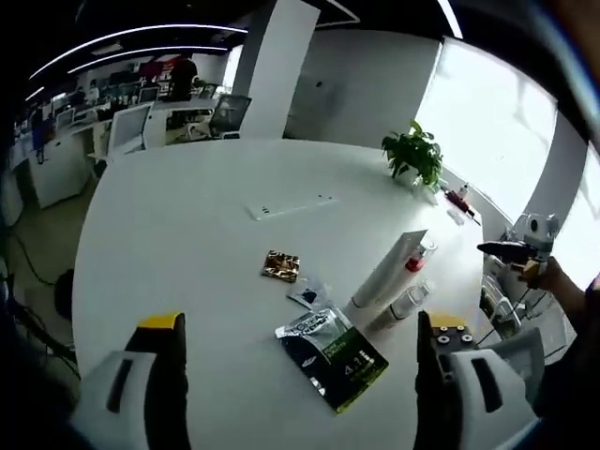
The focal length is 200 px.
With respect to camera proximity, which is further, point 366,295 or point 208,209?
point 208,209

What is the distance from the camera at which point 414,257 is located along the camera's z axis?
0.25 meters

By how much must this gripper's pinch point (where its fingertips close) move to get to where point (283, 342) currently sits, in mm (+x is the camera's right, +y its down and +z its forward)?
(-26, 115, 119)

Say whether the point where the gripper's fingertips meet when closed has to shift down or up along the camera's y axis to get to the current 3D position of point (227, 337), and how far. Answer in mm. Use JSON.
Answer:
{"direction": "down", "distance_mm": 107}

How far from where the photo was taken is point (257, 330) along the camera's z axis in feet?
0.83

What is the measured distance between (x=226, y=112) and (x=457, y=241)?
2231mm

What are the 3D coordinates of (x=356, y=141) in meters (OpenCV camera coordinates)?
(0.776, -1.228, 2.634)

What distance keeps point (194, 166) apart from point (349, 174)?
63.1 cm

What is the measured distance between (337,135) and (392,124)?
94.0 cm

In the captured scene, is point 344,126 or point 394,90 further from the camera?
point 344,126

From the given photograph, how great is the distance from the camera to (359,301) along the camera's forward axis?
0.28 m

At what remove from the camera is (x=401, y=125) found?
6.832 ft

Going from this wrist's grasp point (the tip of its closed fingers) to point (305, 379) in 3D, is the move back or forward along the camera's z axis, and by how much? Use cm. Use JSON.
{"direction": "forward", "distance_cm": 8.4}

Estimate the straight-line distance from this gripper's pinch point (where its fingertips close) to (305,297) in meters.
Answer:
0.20

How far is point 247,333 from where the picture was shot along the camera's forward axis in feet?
0.80

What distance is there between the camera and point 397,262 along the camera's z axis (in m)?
0.23

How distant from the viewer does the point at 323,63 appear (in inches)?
100.57

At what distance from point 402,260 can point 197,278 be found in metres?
0.31

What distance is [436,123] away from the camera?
177.8 cm

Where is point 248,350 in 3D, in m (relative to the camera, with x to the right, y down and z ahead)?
(-0.075, 0.171, 0.225)

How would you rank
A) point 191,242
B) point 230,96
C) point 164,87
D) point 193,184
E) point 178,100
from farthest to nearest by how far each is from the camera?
1. point 164,87
2. point 178,100
3. point 230,96
4. point 193,184
5. point 191,242

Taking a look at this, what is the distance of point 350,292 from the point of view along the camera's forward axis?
347 millimetres

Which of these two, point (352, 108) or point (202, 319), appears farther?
point (352, 108)

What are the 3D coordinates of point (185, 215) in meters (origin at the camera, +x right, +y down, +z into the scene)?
(-0.267, -0.023, 0.390)

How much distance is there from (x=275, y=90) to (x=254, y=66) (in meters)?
0.51

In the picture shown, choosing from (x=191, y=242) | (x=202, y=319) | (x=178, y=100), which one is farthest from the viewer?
(x=178, y=100)

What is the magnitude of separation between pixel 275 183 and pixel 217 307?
425 millimetres
